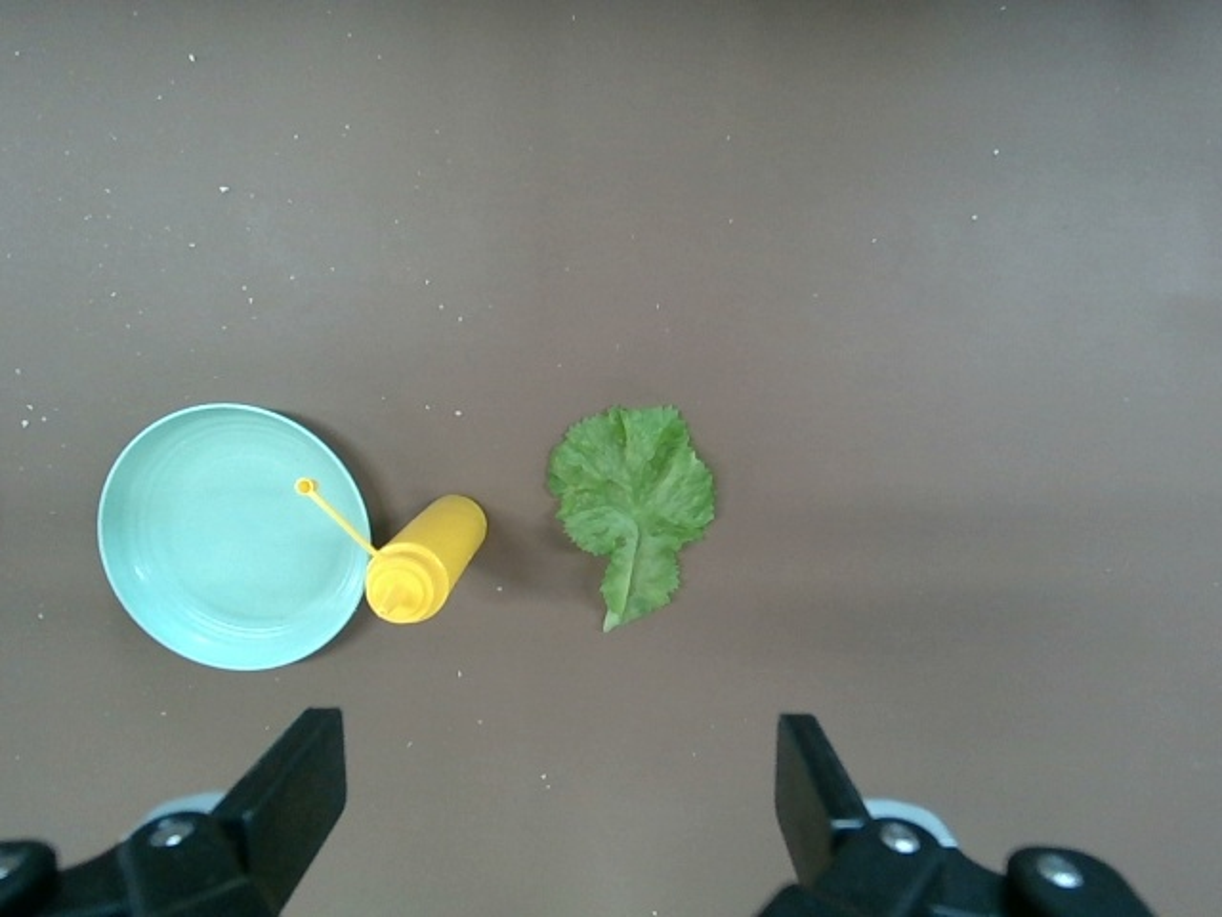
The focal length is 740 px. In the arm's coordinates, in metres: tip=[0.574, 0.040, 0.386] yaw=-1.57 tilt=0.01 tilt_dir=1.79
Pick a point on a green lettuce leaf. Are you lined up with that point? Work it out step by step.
Green lettuce leaf: pixel (634, 503)
Spot straight below the gripper: (602, 482)
Error right in the image: about 0.023 m
Error up in the image: about -0.015 m
Image right, in the arm's axes = (cos(yaw), sin(yaw)) = (cos(-1.57), sin(-1.57)) = (0.001, -1.000)
Image up, in the arm's axes = (-sin(yaw), cos(yaw)) = (1.000, 0.001)
Move = error right * image right + error up * image up = 0.023 * (0.001, -1.000) + (-0.015) * (1.000, 0.001) = (-0.015, -0.023) m
Target = tip + move = (0.574, 0.040) + (-0.015, -0.023) = (0.559, 0.017) m
Length of the move = sqrt((-0.015)^2 + (-0.023)^2) = 0.027 m
Lined up (within 0.02 m)? 0.027 >= 0.02, so no
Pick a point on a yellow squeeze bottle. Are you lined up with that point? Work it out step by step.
Yellow squeeze bottle: pixel (430, 560)
Spot straight below the gripper: (602, 482)
Error right in the image: about -0.094 m
Error up in the image: about -0.024 m
Image right, in the arm's axes = (cos(yaw), sin(yaw)) = (cos(-1.57), sin(-1.57)) = (0.001, -1.000)
Image up, in the arm's axes = (-sin(yaw), cos(yaw)) = (1.000, 0.001)
Move = error right * image right + error up * image up = -0.094 * (0.001, -1.000) + (-0.024) * (1.000, 0.001) = (-0.024, 0.094) m
Target = tip + move = (0.574, 0.040) + (-0.024, 0.094) = (0.550, 0.134) m
Length of the move = sqrt((-0.024)^2 + 0.094^2) = 0.097 m
Lined up (within 0.02 m)? 0.097 >= 0.02, so no
